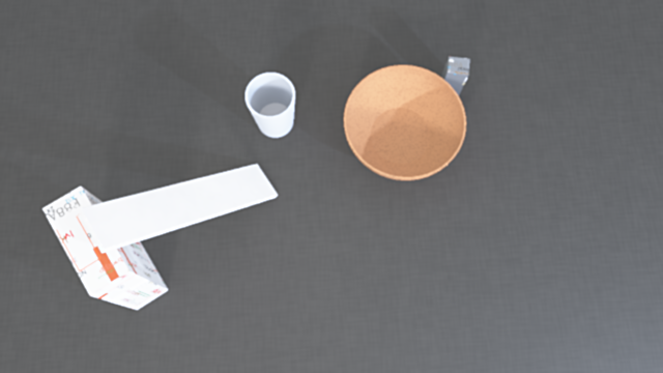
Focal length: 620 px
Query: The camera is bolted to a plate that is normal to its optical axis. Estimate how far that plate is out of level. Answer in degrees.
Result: 16 degrees.
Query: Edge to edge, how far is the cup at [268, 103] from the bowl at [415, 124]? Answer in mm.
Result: 53mm.
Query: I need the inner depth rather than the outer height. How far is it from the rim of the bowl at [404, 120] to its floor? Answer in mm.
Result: 43mm.
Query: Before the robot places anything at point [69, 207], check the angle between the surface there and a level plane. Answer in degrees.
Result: 0 degrees.
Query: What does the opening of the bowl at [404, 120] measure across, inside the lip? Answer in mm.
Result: 124mm.
